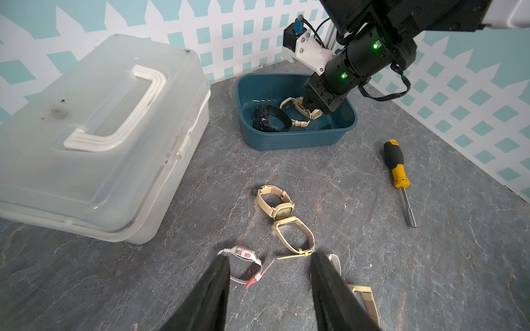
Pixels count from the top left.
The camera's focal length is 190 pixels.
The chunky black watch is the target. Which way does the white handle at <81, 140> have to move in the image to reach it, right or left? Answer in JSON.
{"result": "right"}
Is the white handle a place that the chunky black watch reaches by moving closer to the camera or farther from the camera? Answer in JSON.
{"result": "closer"}
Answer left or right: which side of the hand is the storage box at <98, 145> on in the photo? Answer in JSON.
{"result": "left"}
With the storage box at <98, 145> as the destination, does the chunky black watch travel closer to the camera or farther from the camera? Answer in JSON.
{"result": "closer"}
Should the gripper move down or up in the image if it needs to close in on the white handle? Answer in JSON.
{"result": "up"}
